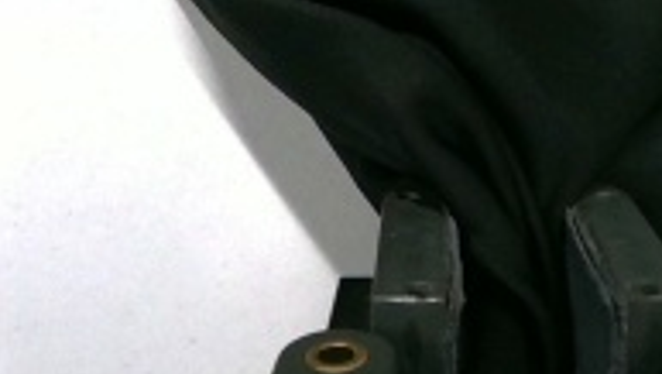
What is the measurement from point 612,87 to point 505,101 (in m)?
0.018

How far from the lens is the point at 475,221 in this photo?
3.46 inches

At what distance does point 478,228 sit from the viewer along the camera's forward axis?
0.088 m

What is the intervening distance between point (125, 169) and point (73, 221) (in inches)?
0.52

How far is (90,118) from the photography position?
157 mm

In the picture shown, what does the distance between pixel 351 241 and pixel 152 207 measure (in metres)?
0.038

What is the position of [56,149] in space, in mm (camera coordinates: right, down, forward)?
(-53, -7, 154)

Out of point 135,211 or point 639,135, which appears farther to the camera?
point 135,211

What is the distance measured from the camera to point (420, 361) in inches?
2.92

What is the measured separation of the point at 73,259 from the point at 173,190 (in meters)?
0.021

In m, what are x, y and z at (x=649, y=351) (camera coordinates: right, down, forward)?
(0.031, 0.016, 0.070)

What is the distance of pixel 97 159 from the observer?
5.97 inches

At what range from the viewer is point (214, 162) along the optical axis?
148 millimetres

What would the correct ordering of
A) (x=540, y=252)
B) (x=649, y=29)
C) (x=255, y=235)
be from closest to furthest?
(x=540, y=252) < (x=649, y=29) < (x=255, y=235)

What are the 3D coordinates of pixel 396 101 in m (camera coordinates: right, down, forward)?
(0.008, -0.011, 0.093)

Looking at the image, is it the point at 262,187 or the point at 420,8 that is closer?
the point at 420,8

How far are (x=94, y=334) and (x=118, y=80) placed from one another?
2.13 inches

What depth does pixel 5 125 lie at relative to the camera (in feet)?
0.521

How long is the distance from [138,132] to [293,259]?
4.3cm

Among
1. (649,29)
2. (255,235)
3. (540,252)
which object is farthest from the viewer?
(255,235)

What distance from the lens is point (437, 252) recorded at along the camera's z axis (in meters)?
0.081

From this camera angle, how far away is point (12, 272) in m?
0.142
